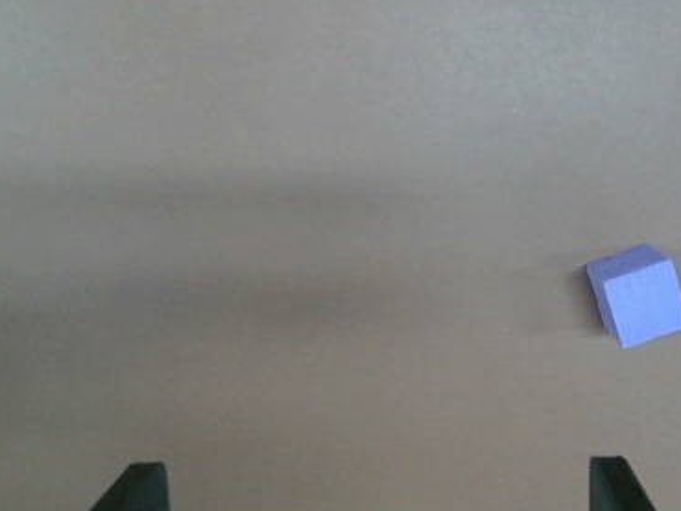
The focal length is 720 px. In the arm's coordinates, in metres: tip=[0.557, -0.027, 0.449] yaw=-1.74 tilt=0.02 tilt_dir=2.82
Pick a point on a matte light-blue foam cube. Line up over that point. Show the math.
Matte light-blue foam cube: at (635, 283)
Spot straight below the gripper: (412, 207)
Gap right in the image ~ 0.176 m
Gap up in the image ~ -0.055 m
Image right, in the arm's axes = (cos(yaw), sin(yaw)) = (cos(-1.74), sin(-1.74)) = (-0.168, -0.986)
Image up, in the arm's axes = (-sin(yaw), cos(yaw)) = (0.986, -0.168)
Move = gap right * image right + gap up * image up = 0.176 * (-0.168, -0.986) + (-0.055) * (0.986, -0.168) = (-0.084, -0.164) m
Target = tip + move = (0.557, -0.027) + (-0.084, -0.164) = (0.473, -0.191) m
Length of the move = sqrt((-0.084)**2 + (-0.164)**2) = 0.184 m
Lined up before the move (within 0.02 m)? 0.184 >= 0.02, so no
